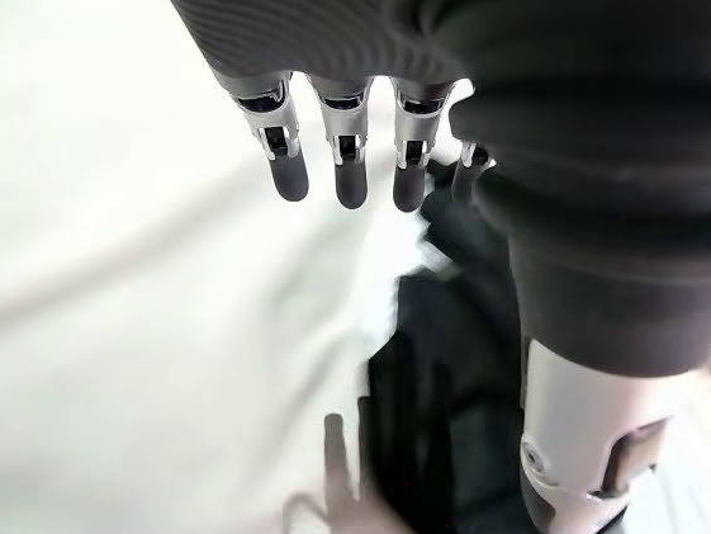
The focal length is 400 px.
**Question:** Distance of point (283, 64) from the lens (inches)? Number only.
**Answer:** 3.5

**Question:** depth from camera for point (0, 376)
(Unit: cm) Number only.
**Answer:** 21.0

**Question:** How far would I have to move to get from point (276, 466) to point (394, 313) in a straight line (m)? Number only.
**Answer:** 0.129

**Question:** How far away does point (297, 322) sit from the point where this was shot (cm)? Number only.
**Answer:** 25.6

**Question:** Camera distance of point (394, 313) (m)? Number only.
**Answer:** 0.295

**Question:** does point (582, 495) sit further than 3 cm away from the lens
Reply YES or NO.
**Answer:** YES.

